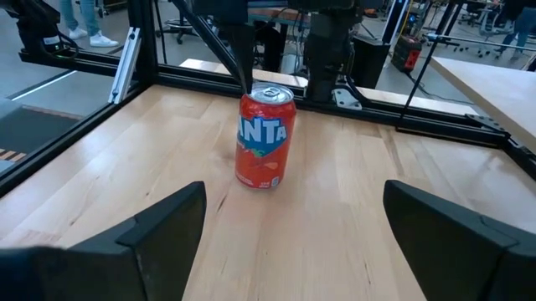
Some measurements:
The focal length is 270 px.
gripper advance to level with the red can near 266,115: 18.3 cm
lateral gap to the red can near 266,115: left: 1.2 cm
